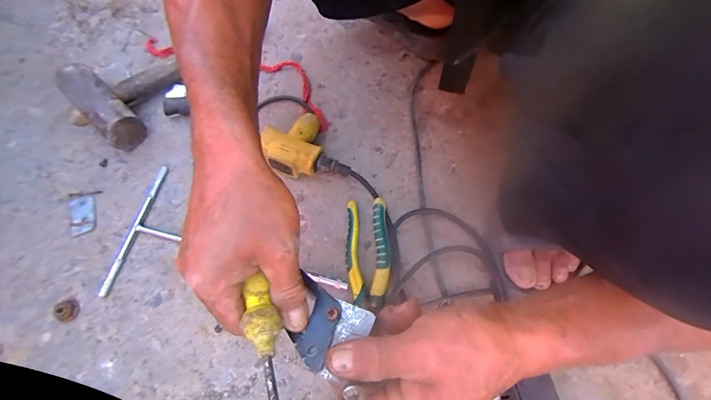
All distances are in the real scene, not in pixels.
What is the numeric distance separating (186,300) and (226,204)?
0.29 meters

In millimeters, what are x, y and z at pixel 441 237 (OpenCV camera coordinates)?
(109, 48, 485)

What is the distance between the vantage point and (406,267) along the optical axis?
1.558 ft

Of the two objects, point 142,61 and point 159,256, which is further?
point 142,61

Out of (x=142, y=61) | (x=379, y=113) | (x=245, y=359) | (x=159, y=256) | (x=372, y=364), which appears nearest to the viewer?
(x=372, y=364)

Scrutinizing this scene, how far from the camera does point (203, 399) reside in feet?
1.40

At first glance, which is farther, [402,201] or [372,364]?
[402,201]

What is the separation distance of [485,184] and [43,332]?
0.58 m

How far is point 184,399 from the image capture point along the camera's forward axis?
42.6 centimetres

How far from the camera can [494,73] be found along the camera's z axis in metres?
0.56

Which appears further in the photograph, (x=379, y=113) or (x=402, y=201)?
(x=379, y=113)

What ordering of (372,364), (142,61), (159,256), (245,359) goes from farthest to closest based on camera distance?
(142,61)
(159,256)
(245,359)
(372,364)

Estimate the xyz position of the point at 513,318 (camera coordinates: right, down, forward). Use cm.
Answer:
(10.0, 7.5, 24.2)

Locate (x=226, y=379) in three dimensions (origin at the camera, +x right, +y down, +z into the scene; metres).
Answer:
(-0.147, 0.204, 0.433)

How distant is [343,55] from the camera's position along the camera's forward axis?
60.7cm

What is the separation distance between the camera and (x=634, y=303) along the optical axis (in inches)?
9.42

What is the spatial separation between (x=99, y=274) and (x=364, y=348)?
41.0cm

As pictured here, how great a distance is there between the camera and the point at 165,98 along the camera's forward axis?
56.8cm

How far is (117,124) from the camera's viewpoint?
1.657ft

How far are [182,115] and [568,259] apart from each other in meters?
0.55

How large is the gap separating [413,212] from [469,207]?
74mm

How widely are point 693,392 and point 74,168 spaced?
81.6cm

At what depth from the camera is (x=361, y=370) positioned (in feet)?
0.76
